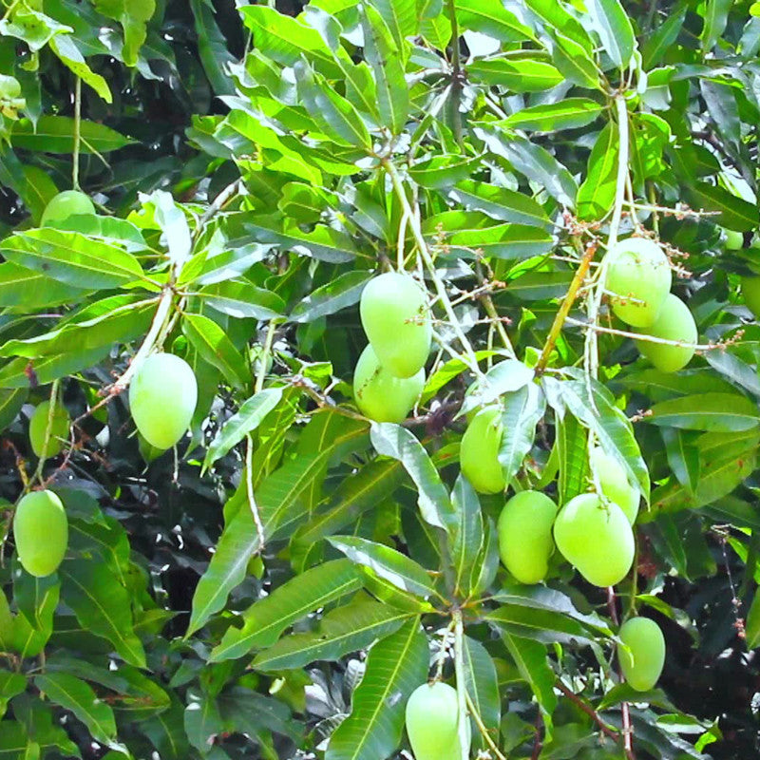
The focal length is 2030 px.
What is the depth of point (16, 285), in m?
2.071
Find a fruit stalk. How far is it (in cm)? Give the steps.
Position in the image: (430, 265)
Endpoints: (385, 159), (478, 375)
Apparent size = √((478 - 385)² + (375 - 159)²) = 235 px
Physical size ≈ 22.3 cm
Distance = focal length · physical size / apparent size = 2030 · 22.3 / 235 = 192.6 cm
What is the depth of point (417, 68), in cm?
230.9
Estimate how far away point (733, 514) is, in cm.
241.0
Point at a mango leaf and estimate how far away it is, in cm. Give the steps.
Position in the image: (334, 636)
Endpoints: (253, 666), (405, 611)
Apparent size = √((405 - 253)² + (666 - 611)²) = 162 px
Physical size ≈ 16.1 cm
Distance = focal length · physical size / apparent size = 2030 · 16.1 / 162 = 201.7 cm
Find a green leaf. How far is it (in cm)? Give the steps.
Position in the image: (274, 521)
Endpoints: (186, 635), (350, 427)
Apparent size = √((350 - 186)² + (635 - 427)²) = 265 px
Physical size ≈ 27.0 cm
Distance = focal length · physical size / apparent size = 2030 · 27.0 / 265 = 206.8 cm
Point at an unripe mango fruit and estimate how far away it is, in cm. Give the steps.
Position in the image: (397, 323)
Endpoints: (386, 274), (408, 376)
Apparent size = √((408 - 386)² + (376 - 274)²) = 104 px
Physical size ≈ 9.6 cm
Distance = focal length · physical size / apparent size = 2030 · 9.6 / 104 = 187.4 cm
